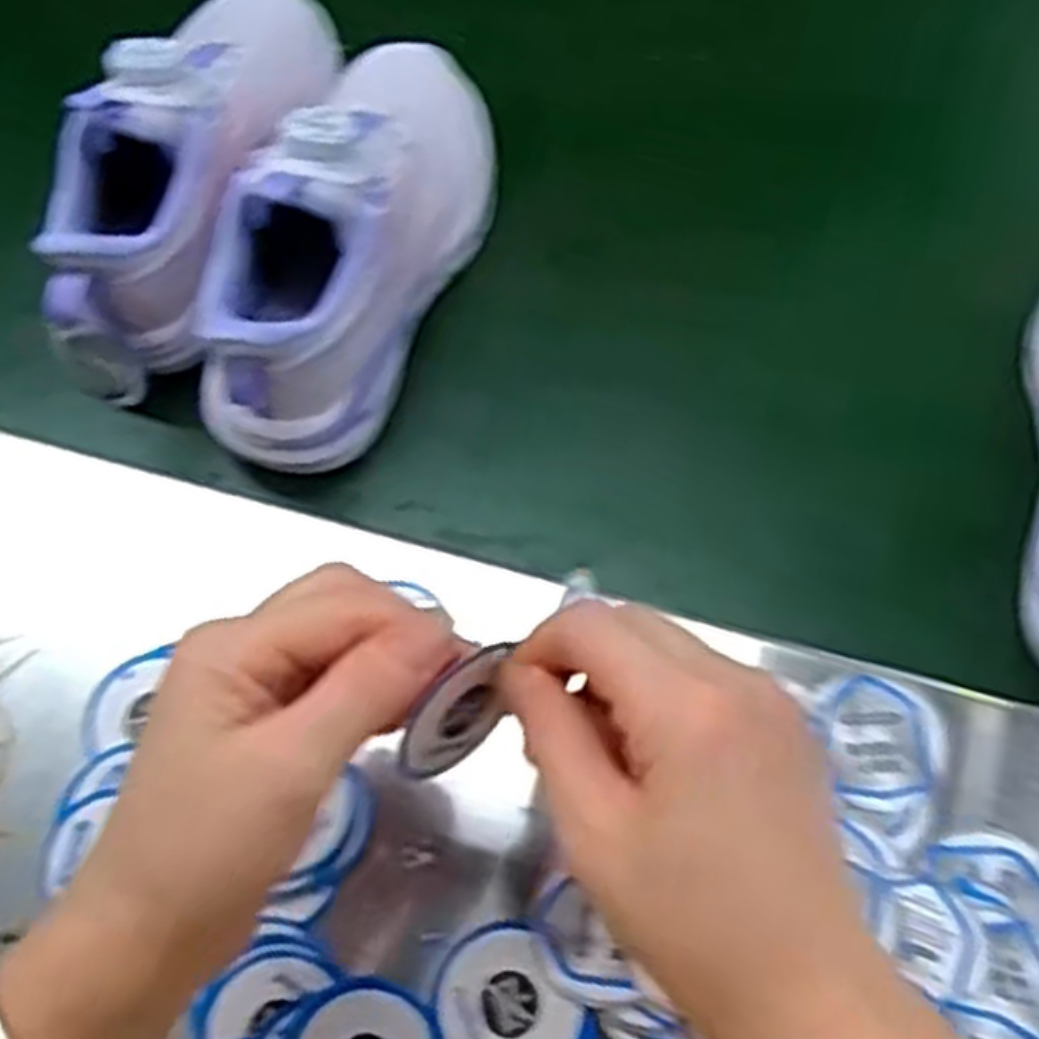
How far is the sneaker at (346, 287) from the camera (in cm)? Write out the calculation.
Edges: (445, 51), (228, 452)
Physical size across the view: about 19.0 cm
Apparent size = sqrt((445 - 228)^2 + (452 - 51)^2) = 456 px
Focal length: about 1240 px
Depth = focal length * physical size / apparent size = 1240 * 19.0 / 456 = 51.7 cm
